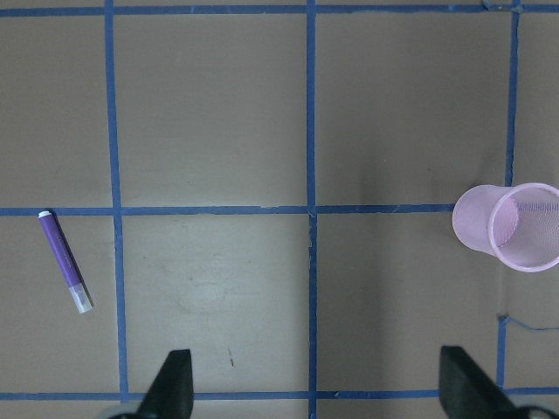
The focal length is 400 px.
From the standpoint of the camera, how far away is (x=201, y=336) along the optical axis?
1.687 feet

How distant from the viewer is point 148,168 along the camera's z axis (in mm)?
496

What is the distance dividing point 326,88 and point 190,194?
0.209m

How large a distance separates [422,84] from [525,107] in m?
0.130

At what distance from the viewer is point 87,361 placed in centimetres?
51.6

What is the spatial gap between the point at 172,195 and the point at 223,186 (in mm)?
63

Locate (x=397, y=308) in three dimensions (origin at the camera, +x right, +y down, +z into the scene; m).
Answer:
(0.147, 0.124, 0.513)

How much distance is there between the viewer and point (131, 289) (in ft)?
1.669

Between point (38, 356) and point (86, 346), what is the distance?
6.2cm

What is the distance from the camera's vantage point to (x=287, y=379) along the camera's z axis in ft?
1.705

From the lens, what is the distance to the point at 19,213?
0.500 meters

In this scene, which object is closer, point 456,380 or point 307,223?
point 456,380

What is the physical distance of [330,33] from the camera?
0.485 meters

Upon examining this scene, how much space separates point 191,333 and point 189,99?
29.0cm

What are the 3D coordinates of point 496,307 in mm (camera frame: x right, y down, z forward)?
(273, 123, 514)

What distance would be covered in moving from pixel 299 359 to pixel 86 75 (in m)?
0.437

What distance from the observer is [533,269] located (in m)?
0.409

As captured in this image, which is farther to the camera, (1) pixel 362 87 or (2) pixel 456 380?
(1) pixel 362 87

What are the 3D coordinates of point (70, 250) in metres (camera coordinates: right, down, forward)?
(-0.263, 0.049, 0.504)

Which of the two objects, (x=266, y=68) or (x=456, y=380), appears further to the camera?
(x=266, y=68)

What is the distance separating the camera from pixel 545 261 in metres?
0.414
